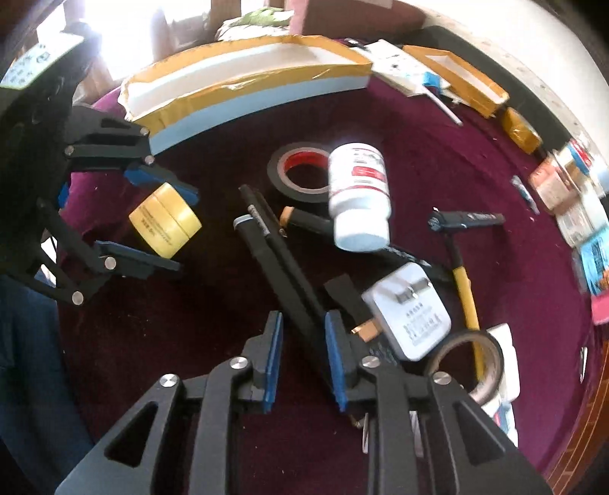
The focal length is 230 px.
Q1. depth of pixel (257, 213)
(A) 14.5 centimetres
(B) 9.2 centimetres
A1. A

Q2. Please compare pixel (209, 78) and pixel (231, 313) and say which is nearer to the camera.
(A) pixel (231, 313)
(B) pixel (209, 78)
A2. A

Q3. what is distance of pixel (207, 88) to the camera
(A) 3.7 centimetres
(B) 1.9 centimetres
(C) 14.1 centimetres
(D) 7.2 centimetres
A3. C

